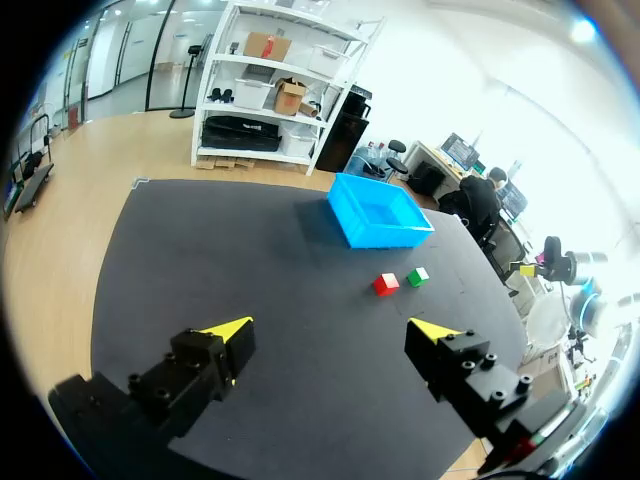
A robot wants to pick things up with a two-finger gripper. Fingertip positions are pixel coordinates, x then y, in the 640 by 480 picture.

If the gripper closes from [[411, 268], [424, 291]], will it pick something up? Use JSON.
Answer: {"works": true}

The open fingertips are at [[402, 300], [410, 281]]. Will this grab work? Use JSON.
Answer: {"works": false, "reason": "finger_hits_object"}

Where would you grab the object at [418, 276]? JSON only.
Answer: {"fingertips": [[408, 267], [421, 293]]}

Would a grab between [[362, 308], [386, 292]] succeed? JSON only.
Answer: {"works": false, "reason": "finger_hits_object"}

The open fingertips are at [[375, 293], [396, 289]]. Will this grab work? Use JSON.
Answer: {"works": true}

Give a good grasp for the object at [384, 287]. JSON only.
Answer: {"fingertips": [[378, 271], [394, 303]]}

